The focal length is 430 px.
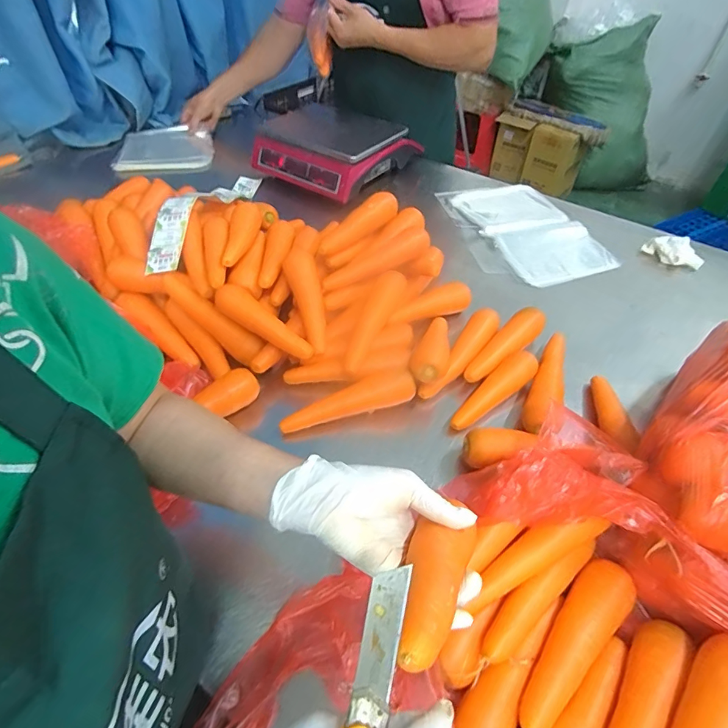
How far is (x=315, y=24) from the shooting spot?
946 mm

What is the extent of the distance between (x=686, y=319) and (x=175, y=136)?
1265 millimetres

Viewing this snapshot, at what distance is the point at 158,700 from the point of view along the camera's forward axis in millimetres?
265

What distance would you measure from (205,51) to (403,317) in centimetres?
113.5

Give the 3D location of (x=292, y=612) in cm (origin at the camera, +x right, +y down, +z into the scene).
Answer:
(-6.8, 23.6, 41.3)

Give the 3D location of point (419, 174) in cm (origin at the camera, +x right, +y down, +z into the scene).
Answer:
(13.9, -48.0, 109.7)

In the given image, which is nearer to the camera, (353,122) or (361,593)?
(361,593)

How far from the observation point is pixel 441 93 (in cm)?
107.6

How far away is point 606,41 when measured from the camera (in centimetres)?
213.0

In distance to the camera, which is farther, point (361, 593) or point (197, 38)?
point (197, 38)

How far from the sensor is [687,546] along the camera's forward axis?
0.370 m

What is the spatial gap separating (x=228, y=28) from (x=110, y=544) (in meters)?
1.468

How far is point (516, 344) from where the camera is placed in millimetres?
629

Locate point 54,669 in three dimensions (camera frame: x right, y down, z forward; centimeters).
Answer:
(-14.0, 13.8, 19.6)

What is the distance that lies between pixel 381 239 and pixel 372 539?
20.20 inches

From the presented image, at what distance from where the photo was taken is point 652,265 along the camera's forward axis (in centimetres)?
85.4

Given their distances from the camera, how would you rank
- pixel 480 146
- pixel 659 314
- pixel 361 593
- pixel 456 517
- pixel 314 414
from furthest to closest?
1. pixel 480 146
2. pixel 659 314
3. pixel 314 414
4. pixel 361 593
5. pixel 456 517

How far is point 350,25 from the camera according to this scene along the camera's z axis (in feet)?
3.052

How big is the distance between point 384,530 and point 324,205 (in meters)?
0.870

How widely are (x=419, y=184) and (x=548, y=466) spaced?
855mm

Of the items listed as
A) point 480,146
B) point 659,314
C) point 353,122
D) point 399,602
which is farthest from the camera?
point 480,146

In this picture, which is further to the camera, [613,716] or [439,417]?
[439,417]

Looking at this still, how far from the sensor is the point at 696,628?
38.6 centimetres
